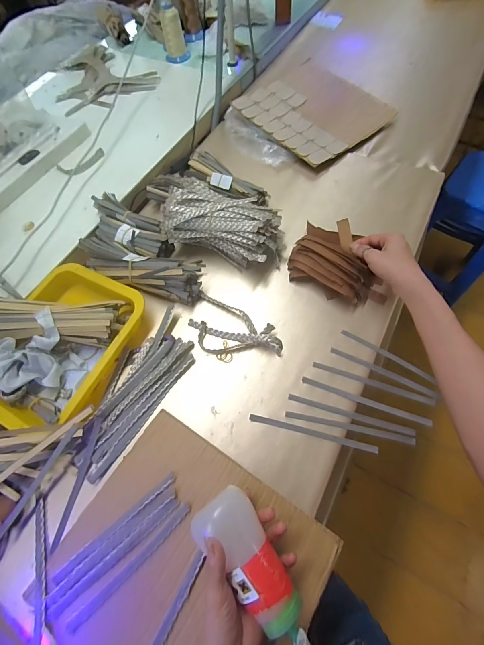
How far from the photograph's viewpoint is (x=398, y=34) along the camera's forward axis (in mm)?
856

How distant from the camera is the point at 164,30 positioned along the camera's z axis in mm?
754

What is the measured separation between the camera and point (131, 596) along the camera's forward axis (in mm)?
343

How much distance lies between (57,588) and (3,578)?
0.08m

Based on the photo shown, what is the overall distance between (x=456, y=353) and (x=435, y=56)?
3.006ft

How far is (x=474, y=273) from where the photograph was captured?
3.372 feet

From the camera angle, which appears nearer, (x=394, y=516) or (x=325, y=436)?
(x=325, y=436)

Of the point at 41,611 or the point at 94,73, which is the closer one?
the point at 41,611

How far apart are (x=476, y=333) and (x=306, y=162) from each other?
1.07 m

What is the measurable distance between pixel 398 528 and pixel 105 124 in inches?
53.75

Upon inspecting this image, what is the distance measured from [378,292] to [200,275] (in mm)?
303

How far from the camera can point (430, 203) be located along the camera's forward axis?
0.55 meters

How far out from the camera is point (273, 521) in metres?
0.33

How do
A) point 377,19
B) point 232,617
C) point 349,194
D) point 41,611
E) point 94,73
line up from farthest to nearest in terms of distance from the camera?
point 377,19, point 94,73, point 349,194, point 41,611, point 232,617

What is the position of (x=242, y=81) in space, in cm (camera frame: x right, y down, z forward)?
(0.1, -61.5, 75.7)

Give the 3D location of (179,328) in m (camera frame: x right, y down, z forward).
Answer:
(-0.103, 0.010, 0.487)

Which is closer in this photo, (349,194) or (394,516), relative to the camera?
(349,194)

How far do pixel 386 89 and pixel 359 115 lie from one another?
0.20 meters

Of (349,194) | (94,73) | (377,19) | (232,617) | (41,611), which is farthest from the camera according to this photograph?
(377,19)

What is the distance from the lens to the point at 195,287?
488 mm

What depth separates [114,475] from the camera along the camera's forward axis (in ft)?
1.31

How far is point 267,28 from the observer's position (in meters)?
0.85

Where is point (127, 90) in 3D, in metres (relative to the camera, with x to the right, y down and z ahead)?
(-0.288, -0.583, 0.747)
